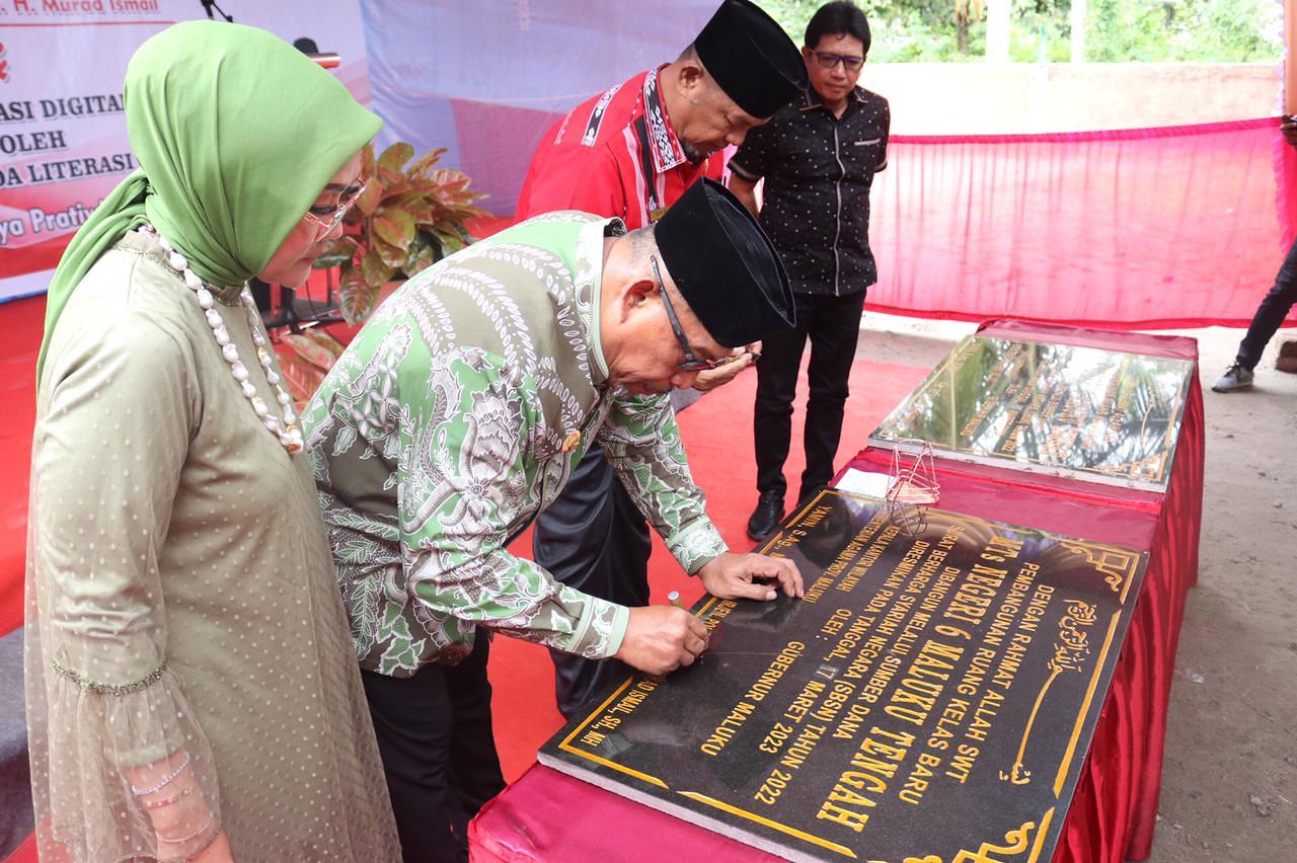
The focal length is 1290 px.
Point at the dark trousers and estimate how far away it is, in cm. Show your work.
Pixel: (592, 562)
Edge pixels: (570, 715), (600, 449)
Apparent span = √((600 − 570)² + (715 − 449)²) = 268 px
Physical span ≈ 52.4 cm
Depth = focal length × physical span / apparent span = 1290 × 52.4 / 268 = 252.2 cm
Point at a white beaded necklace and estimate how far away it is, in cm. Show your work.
Pixel: (232, 352)
Edge pixels: (152, 226), (300, 449)
Apparent span = √((300 − 152)² + (449 − 226)²) = 268 px
Physical span ≈ 29.0 cm
Depth = focal length × physical span / apparent span = 1290 × 29.0 / 268 = 139.6 cm
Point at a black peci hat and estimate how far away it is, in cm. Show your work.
Pixel: (723, 265)
Edge pixels: (682, 194), (765, 335)
Apparent span = √((765 − 682)² + (335 − 194)²) = 164 px
Physical span ≈ 18.1 cm
Depth = focal length × physical span / apparent span = 1290 × 18.1 / 164 = 142.4 cm
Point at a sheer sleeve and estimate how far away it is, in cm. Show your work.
Pixel: (111, 600)
Edge pixels: (104, 320), (116, 857)
Apparent span = √((116 − 104)² + (857 − 320)²) = 537 px
Physical span ≈ 52.8 cm
Depth = focal length × physical span / apparent span = 1290 × 52.8 / 537 = 126.8 cm
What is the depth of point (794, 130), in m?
3.25
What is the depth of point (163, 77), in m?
1.28
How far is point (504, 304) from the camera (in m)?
1.44
